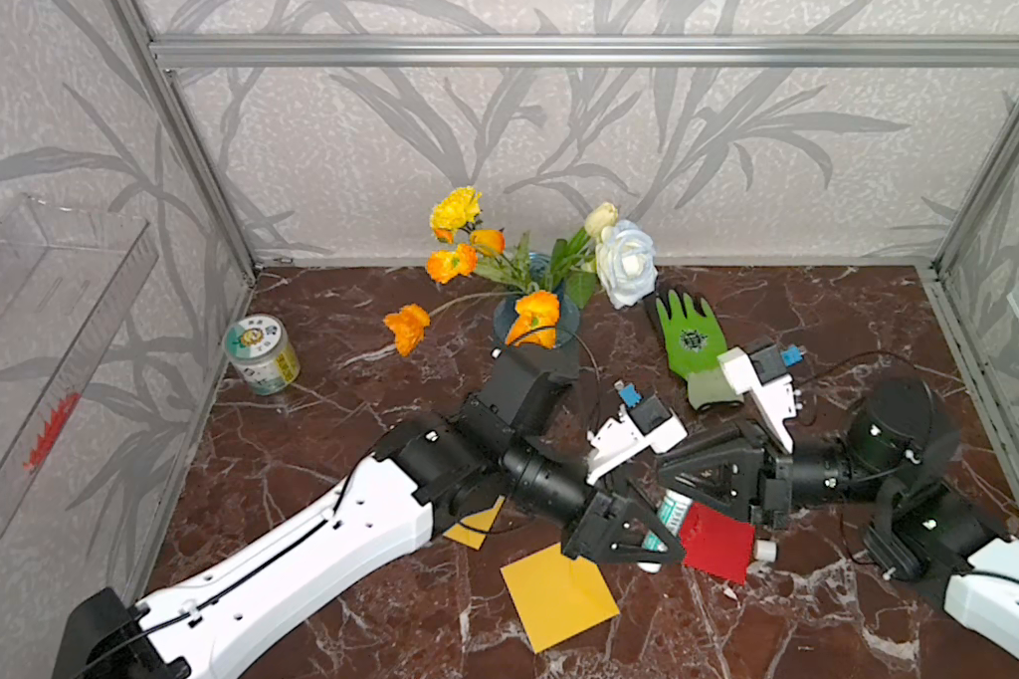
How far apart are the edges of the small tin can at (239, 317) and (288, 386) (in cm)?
11.9
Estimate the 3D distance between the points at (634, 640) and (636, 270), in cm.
43.0
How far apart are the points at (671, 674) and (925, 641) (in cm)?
30.0
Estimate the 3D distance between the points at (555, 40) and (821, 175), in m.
0.478
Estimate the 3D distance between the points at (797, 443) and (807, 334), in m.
0.587
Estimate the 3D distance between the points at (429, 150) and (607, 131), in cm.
27.0
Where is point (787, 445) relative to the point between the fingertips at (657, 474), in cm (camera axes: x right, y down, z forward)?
10.3, -2.9, -2.8
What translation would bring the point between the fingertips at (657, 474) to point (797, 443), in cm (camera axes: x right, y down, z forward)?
11.2, -3.0, -2.6
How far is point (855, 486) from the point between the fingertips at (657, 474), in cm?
16.1
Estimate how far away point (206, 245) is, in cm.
115.4
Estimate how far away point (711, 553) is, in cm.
91.5
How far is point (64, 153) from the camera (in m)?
0.834
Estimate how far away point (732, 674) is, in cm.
82.3
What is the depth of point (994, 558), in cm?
53.9
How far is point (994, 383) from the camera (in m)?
1.134
